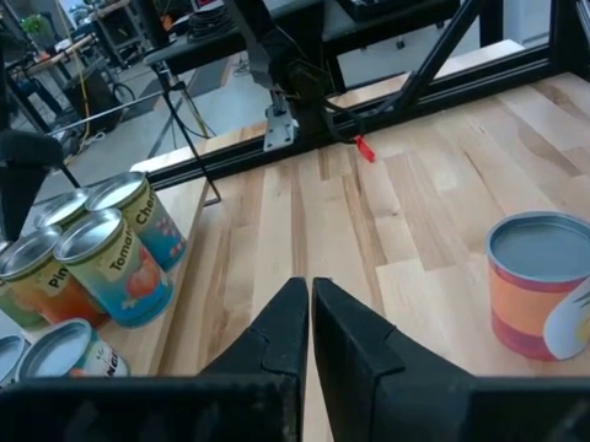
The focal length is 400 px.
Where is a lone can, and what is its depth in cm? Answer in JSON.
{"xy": [542, 285], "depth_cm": 23.4}
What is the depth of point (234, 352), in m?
0.065
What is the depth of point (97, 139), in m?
4.092
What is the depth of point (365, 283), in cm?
39.0
